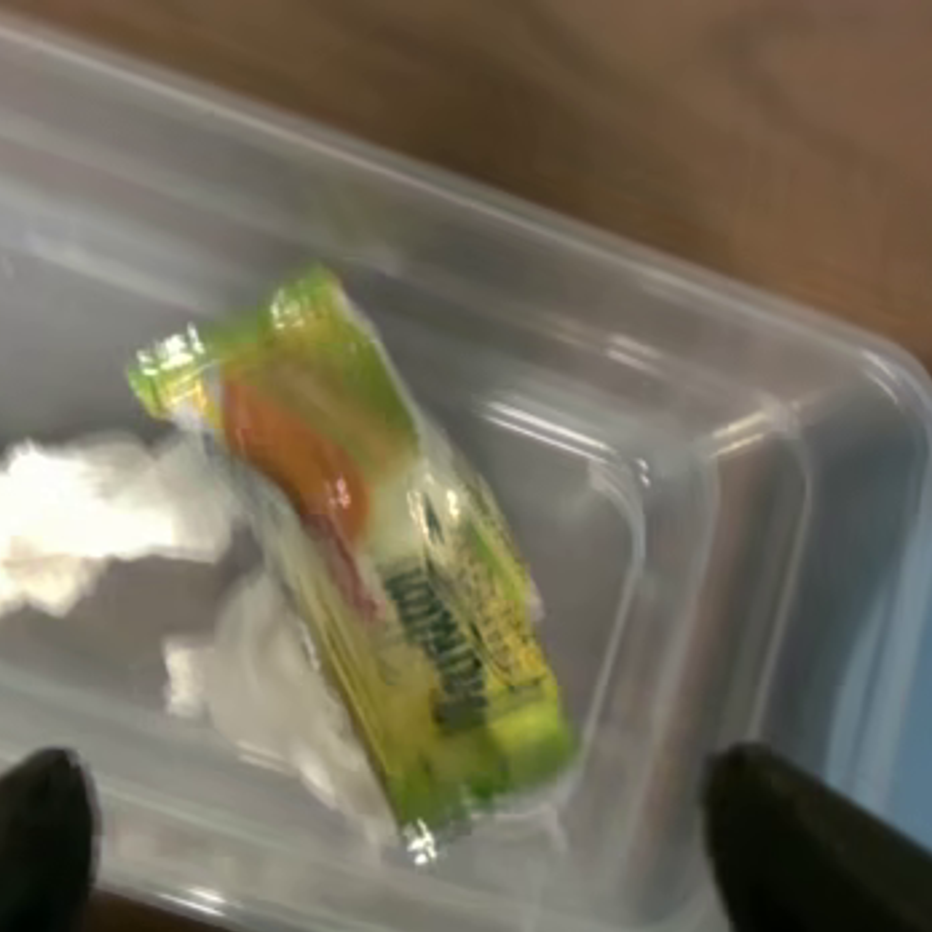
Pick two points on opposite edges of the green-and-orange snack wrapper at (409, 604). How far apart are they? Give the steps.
True size: about 12.4 cm
Edge pixels: (238, 318), (523, 794)
Size in pixels = sqrt((523 - 238)^2 + (794 - 318)^2) = 555 px
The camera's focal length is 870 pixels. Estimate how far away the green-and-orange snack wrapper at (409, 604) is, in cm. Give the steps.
Depth = focal length * true size / size in pixels = 870 * 12.4 / 555 = 19.4 cm
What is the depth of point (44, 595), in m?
0.22
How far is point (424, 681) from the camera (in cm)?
18.8
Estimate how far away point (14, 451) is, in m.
0.25
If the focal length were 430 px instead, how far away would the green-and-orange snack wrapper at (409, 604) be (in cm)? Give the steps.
Depth = focal length * true size / size in pixels = 430 * 12.4 / 555 = 9.6 cm
